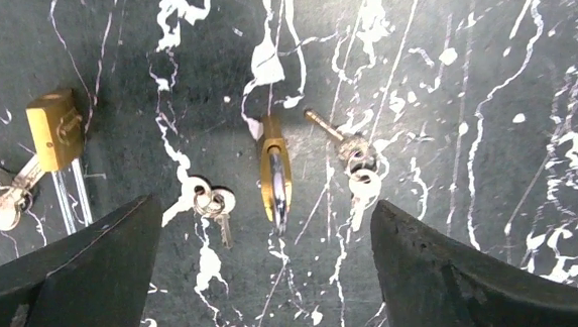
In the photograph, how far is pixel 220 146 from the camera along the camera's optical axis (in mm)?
200

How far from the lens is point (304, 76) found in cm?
19.0

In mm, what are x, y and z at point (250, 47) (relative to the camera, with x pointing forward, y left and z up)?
(183, 16, 49)

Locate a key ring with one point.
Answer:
(358, 168)

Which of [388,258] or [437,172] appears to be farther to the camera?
[437,172]

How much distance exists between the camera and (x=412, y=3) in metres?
0.182

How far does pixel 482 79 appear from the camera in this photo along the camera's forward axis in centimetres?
19.9

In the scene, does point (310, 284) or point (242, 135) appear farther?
point (310, 284)

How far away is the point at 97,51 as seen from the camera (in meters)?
0.177

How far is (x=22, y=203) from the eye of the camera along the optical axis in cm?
20.0

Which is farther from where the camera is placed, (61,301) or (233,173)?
(233,173)

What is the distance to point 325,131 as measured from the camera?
20.0 cm

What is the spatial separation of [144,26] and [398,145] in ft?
0.411

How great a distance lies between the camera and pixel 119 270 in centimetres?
10.8

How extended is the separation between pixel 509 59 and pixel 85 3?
183 millimetres

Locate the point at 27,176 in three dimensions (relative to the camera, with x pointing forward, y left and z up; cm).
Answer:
(19.3, 11.9, -0.6)

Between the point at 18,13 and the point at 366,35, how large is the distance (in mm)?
143

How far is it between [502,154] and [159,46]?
0.168 metres
